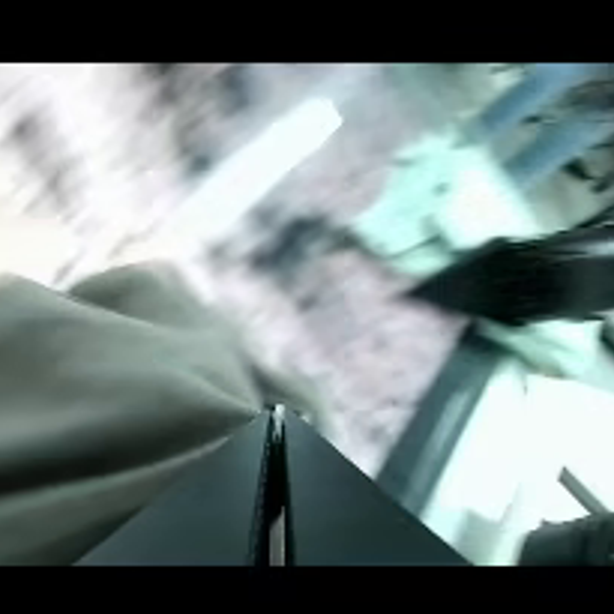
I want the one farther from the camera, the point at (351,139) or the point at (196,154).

point at (351,139)

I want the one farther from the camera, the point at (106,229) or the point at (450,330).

point at (450,330)

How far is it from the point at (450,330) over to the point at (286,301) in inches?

9.5

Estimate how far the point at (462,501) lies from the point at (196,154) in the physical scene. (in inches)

18.6

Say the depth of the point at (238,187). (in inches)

31.3

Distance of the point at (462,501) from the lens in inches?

30.5

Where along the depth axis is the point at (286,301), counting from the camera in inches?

29.8

